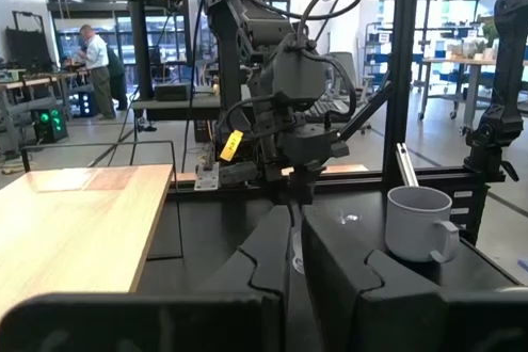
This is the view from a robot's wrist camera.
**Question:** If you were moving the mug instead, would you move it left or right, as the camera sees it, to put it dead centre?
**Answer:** Left

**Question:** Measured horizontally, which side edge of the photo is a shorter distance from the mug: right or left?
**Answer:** Right

